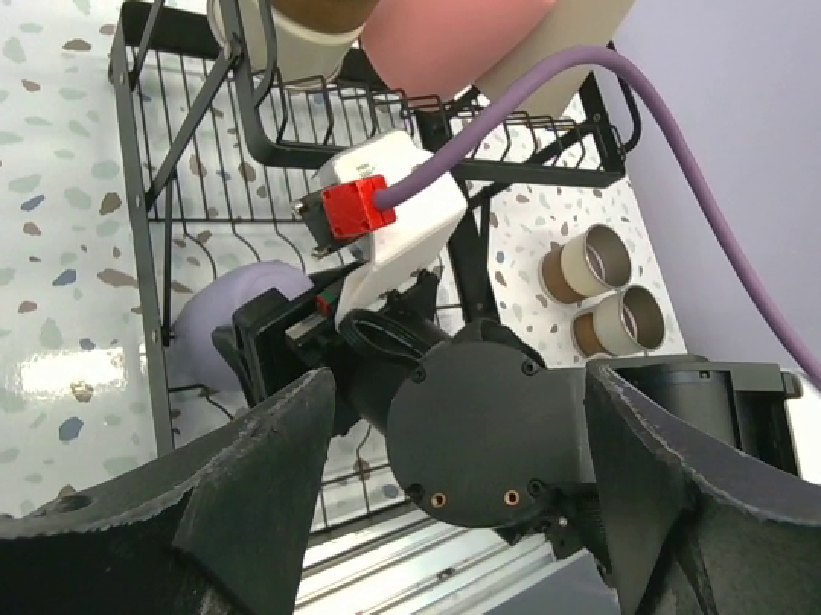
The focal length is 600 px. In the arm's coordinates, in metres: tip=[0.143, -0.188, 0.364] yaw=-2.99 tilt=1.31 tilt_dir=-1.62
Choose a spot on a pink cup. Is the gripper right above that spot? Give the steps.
Pink cup: pixel (465, 6)
Where the gripper would land: (175, 476)
Offset right in the picture ≈ 0.052 m
Offset up in the picture ≈ 0.232 m
Picture right, in the arm's axes = (cos(yaw), sin(yaw)) = (cos(-2.99), sin(-2.99)) = (-0.989, -0.151)
Picture up, in the arm's axes = (-sin(yaw), cos(yaw)) = (0.151, -0.989)
Move = offset right × picture right + offset up × picture up = 0.052 × (-0.989, -0.151) + 0.232 × (0.151, -0.989) = (-0.016, -0.237) m
New position = tip + move = (0.143, -0.188) + (-0.016, -0.237) = (0.127, -0.425) m
Length of the move = √((-0.016)² + (-0.237)²) = 0.238 m
Lined up (within 0.02 m)? 0.238 ≥ 0.02, so no
